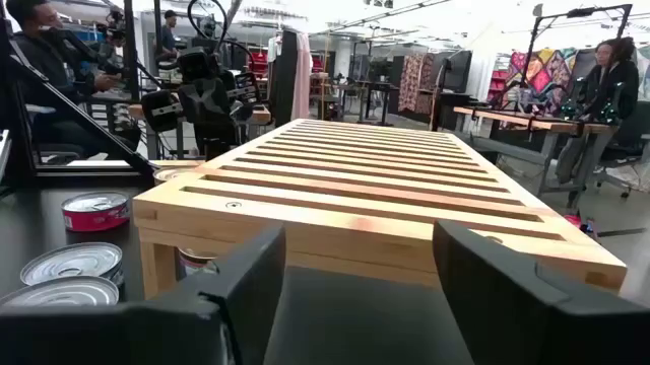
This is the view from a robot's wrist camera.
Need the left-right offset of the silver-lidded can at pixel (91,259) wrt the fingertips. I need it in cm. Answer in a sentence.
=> Taken left-right from the claw, the silver-lidded can at pixel (91,259) is located 28.3 centimetres left.
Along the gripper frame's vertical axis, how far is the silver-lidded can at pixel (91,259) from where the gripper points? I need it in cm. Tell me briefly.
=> It's 16.4 centimetres down in the gripper's frame.
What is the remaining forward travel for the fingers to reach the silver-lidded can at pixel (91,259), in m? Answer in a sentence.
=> The along-axis distance from the fingertips to the silver-lidded can at pixel (91,259) works out to 0.233 metres.
